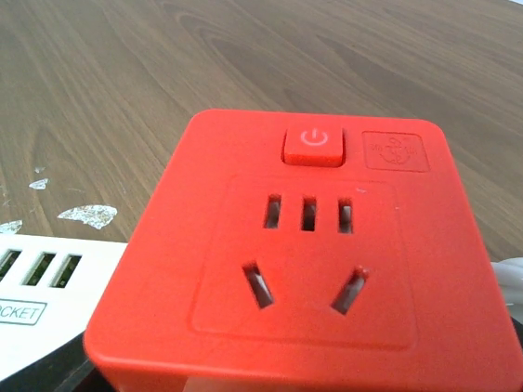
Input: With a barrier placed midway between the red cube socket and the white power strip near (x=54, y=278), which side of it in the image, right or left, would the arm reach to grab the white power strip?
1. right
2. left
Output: 2
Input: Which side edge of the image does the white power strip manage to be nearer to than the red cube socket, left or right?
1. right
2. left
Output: 2
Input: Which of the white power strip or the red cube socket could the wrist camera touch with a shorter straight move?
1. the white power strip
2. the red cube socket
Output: 2
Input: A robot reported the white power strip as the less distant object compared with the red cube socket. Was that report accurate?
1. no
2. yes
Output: 1
